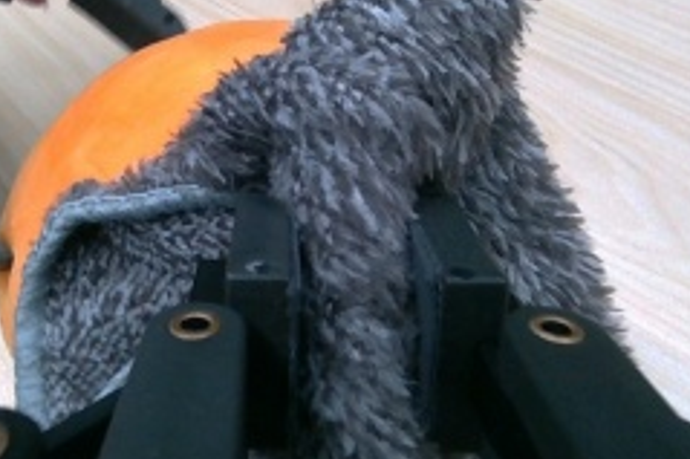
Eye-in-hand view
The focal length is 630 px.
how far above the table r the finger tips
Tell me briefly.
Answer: The tips are 9.0 cm up.
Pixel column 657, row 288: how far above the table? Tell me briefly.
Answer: It's 0.0 cm up.
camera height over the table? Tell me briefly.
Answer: The camera is at 18.2 cm.
